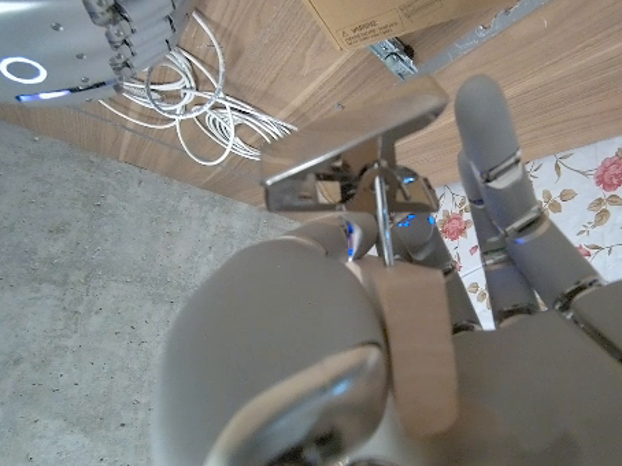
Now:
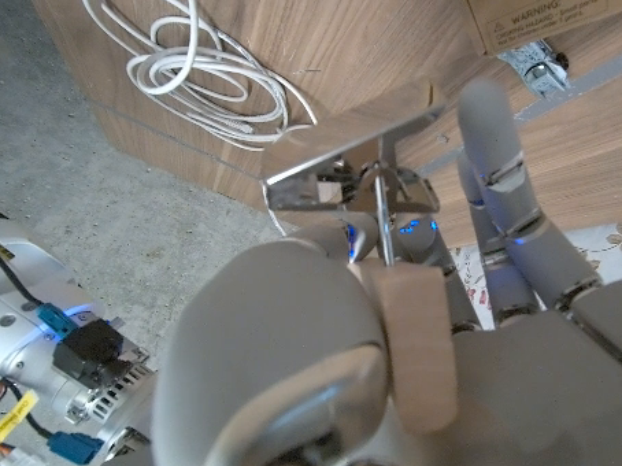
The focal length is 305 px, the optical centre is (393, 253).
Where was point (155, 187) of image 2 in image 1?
[47, 157]
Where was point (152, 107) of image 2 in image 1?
hidden
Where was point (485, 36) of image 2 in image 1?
[338, 39]
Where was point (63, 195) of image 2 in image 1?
out of view
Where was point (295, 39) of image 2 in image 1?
[195, 18]
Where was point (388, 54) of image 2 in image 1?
[280, 37]
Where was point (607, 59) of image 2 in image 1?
[438, 52]
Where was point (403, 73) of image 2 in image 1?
[295, 52]
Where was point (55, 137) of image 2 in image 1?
out of view
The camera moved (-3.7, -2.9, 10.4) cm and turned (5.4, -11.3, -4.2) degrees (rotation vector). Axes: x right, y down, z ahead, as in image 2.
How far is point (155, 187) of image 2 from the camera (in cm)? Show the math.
Match in image 1: (47, 157)
Lens distortion: small, but non-square pixels can throw off triangulation
Depth ≈ 72.9 cm
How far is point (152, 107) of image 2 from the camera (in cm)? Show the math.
Match in image 1: hidden, so can't triangulate
Depth ≈ 48.6 cm
